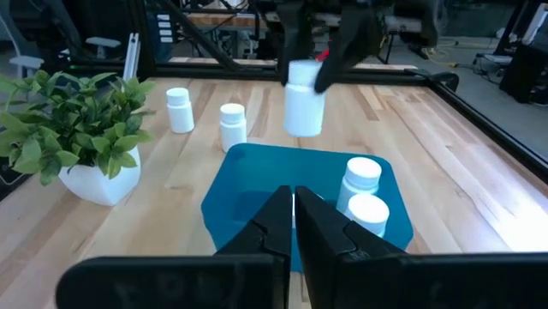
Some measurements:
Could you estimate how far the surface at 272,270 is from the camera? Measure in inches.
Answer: 1.3
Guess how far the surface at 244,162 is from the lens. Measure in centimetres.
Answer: 34.5
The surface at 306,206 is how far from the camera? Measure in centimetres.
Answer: 8.6
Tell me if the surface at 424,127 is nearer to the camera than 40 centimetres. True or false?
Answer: False.
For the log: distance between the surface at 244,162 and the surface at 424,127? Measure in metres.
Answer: 0.380
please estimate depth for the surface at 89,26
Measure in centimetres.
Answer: 233.1
